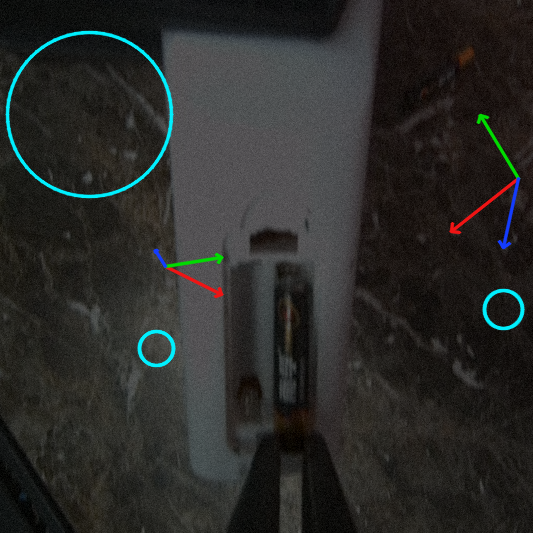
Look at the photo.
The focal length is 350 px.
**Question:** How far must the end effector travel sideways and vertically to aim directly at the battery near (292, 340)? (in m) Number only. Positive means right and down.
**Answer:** 0.002, -0.028

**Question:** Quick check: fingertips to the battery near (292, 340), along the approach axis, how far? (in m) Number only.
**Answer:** 0.010

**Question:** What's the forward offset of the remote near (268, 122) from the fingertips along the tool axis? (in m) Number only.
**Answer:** 0.019

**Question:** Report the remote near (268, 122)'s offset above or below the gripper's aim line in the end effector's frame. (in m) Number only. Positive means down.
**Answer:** -0.078

